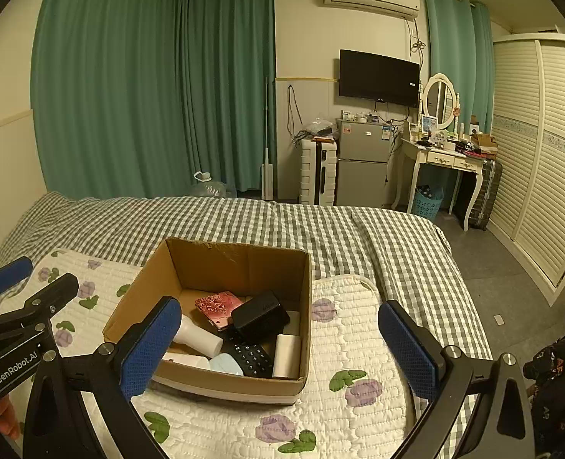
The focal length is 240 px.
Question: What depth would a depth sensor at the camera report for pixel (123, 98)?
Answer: Roughly 116.8cm from the viewpoint.

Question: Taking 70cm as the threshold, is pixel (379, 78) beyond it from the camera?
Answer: yes

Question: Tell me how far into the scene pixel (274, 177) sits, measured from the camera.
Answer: Approximately 230.3cm.

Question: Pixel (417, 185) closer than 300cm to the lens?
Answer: yes

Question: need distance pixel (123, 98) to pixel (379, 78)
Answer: Roughly 202.0cm in a straight line.

